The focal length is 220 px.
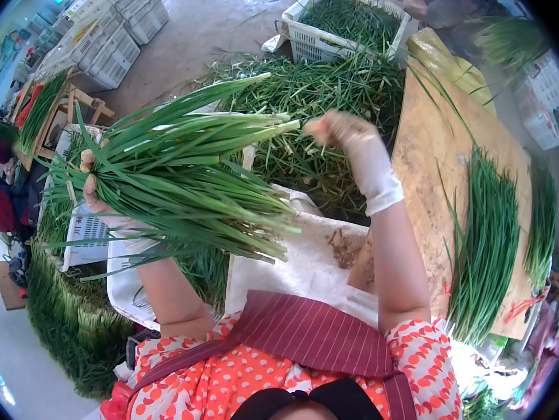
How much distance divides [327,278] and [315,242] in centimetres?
8.1

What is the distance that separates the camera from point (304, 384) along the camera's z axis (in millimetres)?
171

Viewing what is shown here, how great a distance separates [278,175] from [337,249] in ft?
1.046

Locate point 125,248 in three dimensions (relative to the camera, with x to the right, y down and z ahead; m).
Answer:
(-0.206, 0.052, 0.231)

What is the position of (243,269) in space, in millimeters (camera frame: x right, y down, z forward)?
(-67, 113, 394)

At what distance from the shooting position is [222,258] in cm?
67.1

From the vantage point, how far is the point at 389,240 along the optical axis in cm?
24.6

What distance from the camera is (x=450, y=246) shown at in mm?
337

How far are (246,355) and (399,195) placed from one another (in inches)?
10.02

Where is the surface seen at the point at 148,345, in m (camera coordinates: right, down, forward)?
(-0.158, 0.170, 0.189)

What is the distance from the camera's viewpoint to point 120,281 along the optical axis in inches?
22.66

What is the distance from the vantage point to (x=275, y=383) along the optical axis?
0.167 metres

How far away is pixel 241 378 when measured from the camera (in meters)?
0.166

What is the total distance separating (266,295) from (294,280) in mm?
62

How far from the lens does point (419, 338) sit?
179 millimetres

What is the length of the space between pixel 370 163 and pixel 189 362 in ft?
0.997

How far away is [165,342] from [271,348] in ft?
0.437

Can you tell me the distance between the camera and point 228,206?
193 millimetres
